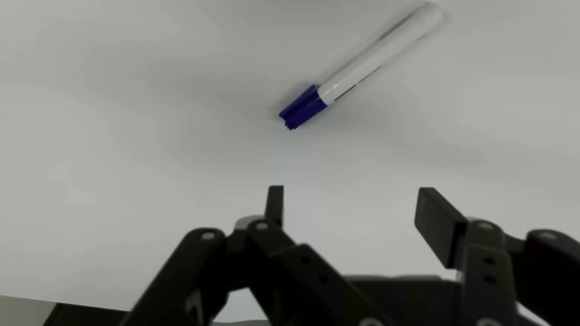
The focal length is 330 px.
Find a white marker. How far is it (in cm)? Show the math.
Pixel: (319, 96)
Edges: (356, 58), (369, 76)
Span in the image = sqrt((369 - 356)**2 + (76 - 58)**2) = 22 px
Real span ~ 1.7 cm
Distance = focal length * real span / span in the image = 330 * 1.7 / 22 = 25.5 cm
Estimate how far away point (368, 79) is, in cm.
25.2
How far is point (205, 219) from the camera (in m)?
0.367
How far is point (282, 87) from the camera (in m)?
0.261
